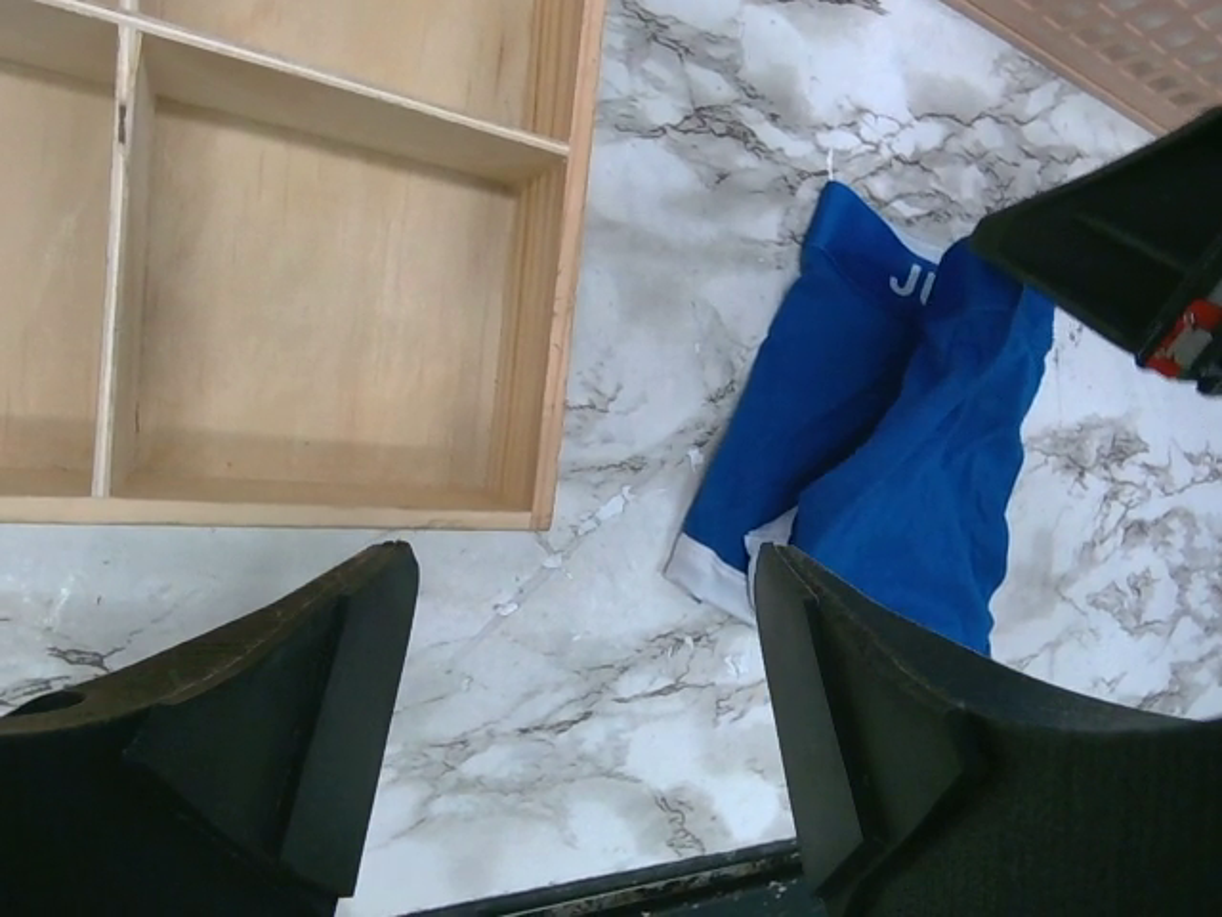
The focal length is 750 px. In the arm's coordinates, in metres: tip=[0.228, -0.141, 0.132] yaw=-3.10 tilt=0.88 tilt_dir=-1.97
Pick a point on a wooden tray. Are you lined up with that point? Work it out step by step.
Wooden tray: at (291, 277)
Spot straight below the gripper: (477, 512)
Offset right in the picture: about -0.044 m
Offset up in the picture: about 0.069 m
Picture right, in the arm's axes = (cos(yaw), sin(yaw)) = (cos(-3.10), sin(-3.10)) = (-0.999, -0.042)
Picture up, in the arm's axes = (-sin(yaw), cos(yaw)) = (0.042, -0.999)
Move = offset right * picture right + offset up * picture up = -0.044 * (-0.999, -0.042) + 0.069 * (0.042, -0.999) = (0.047, -0.067) m
Target = tip + move = (0.228, -0.141) + (0.047, -0.067) = (0.275, -0.208) m
Length of the move = sqrt(0.047^2 + (-0.067)^2) = 0.082 m
Lined up (within 0.02 m)? 0.082 >= 0.02, so no
